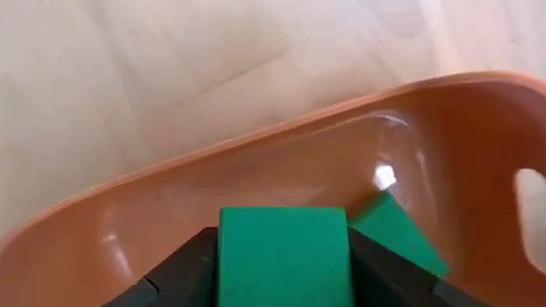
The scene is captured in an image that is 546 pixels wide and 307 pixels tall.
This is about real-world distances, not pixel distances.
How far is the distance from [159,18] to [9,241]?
0.276 ft

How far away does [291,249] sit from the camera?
8.7cm

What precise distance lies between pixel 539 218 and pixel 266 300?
0.129 metres

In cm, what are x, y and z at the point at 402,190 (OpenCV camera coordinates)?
(4.8, 1.4, 15.5)

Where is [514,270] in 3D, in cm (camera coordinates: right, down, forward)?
(7.8, 3.8, 13.7)

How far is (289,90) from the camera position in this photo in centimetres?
14.5

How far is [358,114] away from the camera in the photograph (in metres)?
0.146

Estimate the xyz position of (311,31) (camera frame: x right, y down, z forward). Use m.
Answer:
(0.013, -0.041, 0.141)

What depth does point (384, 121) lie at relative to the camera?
5.85 inches

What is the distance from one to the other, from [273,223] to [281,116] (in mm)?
65

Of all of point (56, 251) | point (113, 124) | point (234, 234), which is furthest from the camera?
point (113, 124)

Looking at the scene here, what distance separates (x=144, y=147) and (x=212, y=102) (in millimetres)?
30

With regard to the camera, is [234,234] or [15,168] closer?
[234,234]

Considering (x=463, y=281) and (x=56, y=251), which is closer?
(x=56, y=251)

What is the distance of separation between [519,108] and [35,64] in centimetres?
14.7

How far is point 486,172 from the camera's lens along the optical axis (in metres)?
0.137

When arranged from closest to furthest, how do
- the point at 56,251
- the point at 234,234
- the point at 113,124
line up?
the point at 234,234
the point at 56,251
the point at 113,124

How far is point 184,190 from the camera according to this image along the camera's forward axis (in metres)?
0.149

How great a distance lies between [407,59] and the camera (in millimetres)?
146

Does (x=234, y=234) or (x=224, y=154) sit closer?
(x=234, y=234)

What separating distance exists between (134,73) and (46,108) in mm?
35

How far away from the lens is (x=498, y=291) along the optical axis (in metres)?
0.142

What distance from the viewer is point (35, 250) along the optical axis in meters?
0.107
